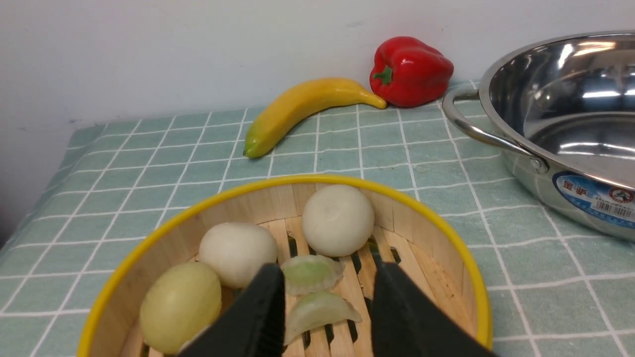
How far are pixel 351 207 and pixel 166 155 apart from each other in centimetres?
26.1

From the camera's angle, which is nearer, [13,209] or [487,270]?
[487,270]

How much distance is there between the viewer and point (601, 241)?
318 millimetres

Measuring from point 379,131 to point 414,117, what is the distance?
0.148ft

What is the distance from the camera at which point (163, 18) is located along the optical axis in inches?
19.59

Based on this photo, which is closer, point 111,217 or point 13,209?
point 111,217

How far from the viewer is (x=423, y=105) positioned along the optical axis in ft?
1.659

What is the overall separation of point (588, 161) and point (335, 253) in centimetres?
24.3

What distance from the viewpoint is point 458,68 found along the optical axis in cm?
53.8

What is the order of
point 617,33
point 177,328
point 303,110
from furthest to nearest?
point 303,110
point 617,33
point 177,328

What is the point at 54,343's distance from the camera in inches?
11.97

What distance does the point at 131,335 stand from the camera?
0.281 m

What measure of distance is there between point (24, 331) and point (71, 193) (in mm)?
172

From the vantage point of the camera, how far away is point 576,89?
1.380ft

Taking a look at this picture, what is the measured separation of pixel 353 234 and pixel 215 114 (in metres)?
0.314

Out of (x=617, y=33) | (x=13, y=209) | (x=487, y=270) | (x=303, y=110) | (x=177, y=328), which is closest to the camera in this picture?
(x=177, y=328)

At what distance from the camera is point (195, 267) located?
0.282m

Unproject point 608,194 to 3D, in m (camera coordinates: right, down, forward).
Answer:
(0.174, 0.006, 0.271)

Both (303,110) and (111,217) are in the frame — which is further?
(303,110)

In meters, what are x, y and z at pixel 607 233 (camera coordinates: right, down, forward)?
(0.197, 0.034, 0.308)

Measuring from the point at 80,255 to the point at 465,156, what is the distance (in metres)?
0.347

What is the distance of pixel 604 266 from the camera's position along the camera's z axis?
30.1 centimetres

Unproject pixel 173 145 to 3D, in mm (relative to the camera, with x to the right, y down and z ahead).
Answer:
(-164, -44, 505)
